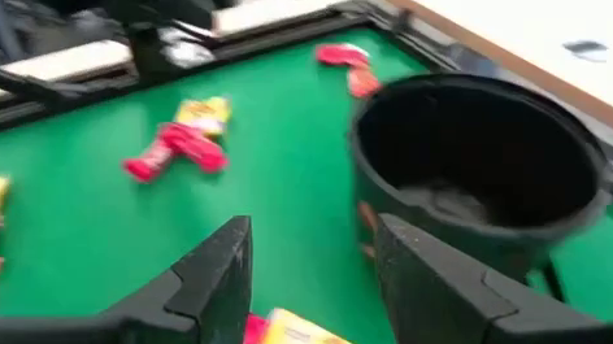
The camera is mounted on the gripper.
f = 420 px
For the fingertips to be even with the yellow candy at 203,114, the arm must advance 42.4 centimetres.
I need to move sideways to line up with the yellow candy at 203,114, and the move is 9.9 centimetres to the left.
